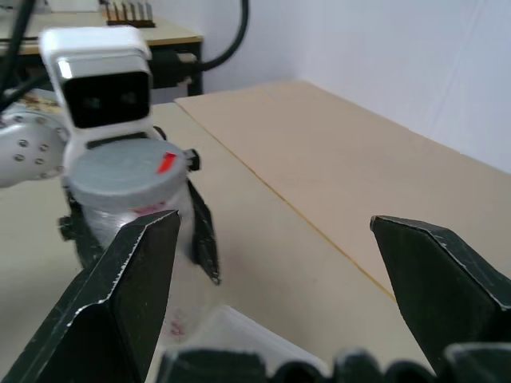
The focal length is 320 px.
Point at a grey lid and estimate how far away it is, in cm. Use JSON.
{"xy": [120, 175], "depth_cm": 13.3}
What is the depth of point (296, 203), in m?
0.45
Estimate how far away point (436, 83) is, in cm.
60.0
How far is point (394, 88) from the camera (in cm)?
67.2
